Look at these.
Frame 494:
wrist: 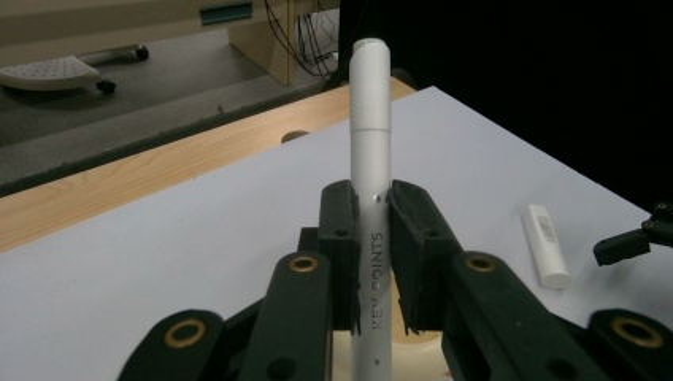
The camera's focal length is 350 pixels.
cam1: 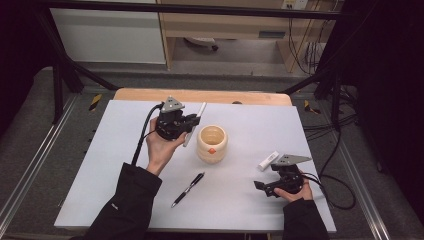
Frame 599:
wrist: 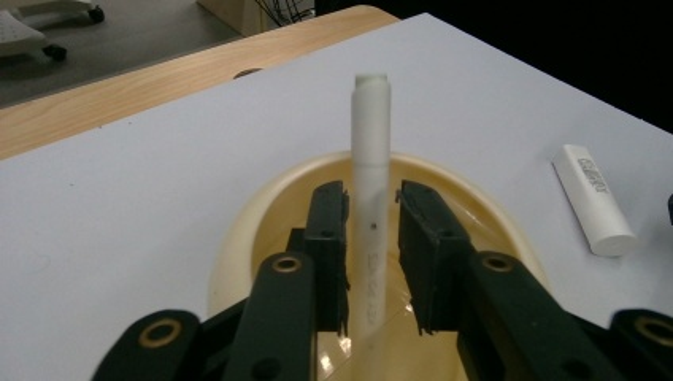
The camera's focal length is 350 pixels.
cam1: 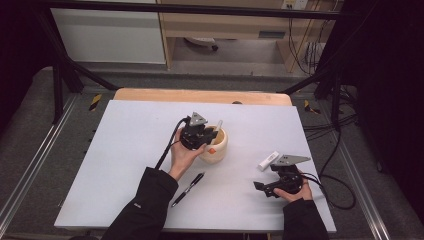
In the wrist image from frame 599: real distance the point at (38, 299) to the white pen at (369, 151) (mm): 195
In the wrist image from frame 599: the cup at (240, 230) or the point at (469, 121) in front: cup at (240, 230)
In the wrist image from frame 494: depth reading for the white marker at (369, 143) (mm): 90
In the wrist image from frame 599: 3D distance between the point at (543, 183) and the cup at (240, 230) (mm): 253
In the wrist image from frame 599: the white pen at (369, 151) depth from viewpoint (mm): 88
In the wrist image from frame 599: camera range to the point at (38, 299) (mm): 175
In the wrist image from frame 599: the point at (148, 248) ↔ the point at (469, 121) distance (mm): 270
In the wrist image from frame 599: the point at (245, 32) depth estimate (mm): 1565
